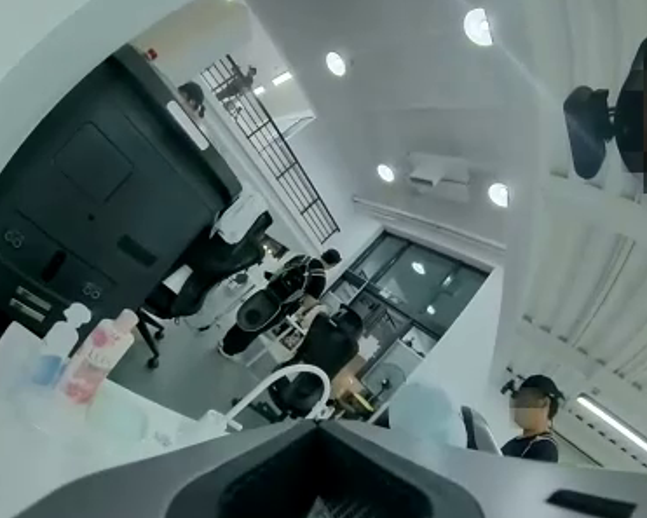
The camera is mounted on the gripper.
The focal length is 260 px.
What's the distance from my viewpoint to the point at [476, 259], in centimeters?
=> 522
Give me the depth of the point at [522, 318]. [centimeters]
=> 255
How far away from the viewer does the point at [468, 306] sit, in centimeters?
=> 475
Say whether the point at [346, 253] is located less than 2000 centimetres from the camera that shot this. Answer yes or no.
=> yes
